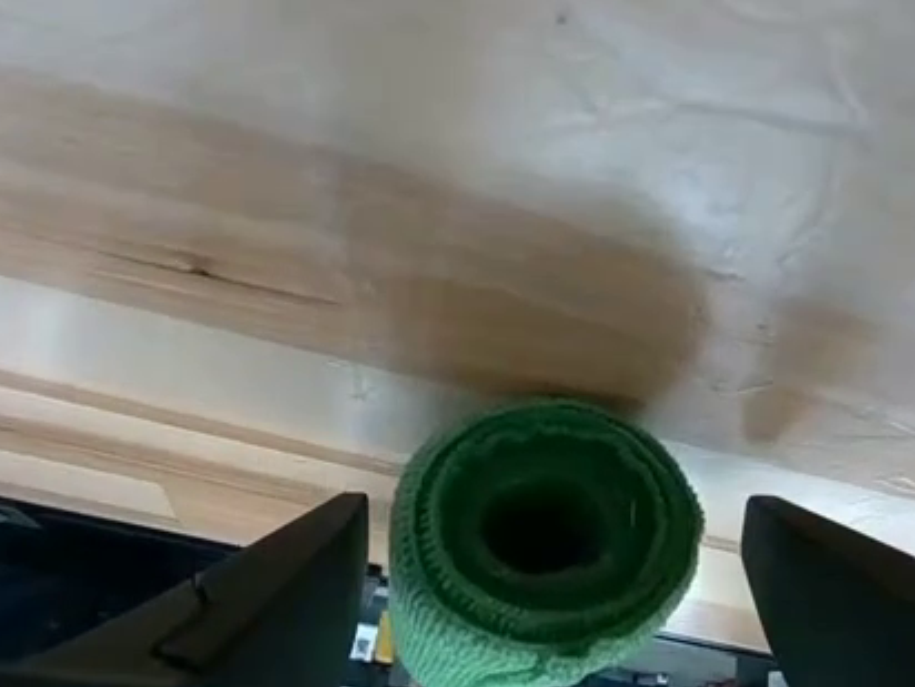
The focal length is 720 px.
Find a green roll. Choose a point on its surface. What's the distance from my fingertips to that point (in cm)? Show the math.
Where the fingertips would meet: pixel (559, 521), depth ≈ 10.9 cm
Green roll: pixel (545, 519), depth ≈ 9.3 cm
Forward = object depth − fingertip depth = 9.3 − 10.9 = -1.6 cm
Right of the fingertips ≈ -0.3 cm
Down from the fingertips ≈ -0.3 cm
Distance = √(forward² + right² + down²) = √((-1.6)² + (-0.3)² + (-0.3)²) = 1.7 cm
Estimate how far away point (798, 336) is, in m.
0.07
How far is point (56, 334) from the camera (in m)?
0.10
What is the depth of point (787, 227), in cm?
6.0
